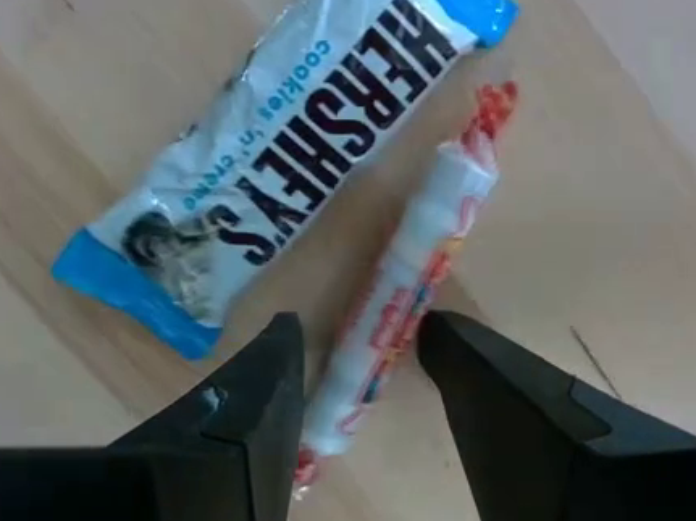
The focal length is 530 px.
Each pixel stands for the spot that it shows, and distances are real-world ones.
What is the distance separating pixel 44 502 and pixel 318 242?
7.2 cm

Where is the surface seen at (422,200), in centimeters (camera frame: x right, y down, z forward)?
(1.3, -1.0, 9.1)

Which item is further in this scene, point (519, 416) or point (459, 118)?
point (459, 118)

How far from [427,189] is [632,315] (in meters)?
0.05

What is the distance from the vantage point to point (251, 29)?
9.6 centimetres

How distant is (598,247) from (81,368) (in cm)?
11.0

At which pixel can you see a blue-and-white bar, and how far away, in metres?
(281, 168), 0.088 metres

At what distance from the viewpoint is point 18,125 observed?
0.10 m

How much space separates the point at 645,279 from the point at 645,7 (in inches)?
1.92

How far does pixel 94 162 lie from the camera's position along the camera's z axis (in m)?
0.10

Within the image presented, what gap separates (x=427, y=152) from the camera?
99 mm

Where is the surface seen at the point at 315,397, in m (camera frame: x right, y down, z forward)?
(-0.006, 0.027, 0.103)

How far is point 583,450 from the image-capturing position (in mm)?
59

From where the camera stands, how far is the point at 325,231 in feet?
0.34

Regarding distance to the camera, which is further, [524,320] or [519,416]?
[524,320]

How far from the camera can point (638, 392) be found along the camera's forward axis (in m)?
0.11

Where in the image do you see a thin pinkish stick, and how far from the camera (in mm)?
[406, 294], 95 mm

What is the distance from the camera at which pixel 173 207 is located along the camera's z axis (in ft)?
0.30
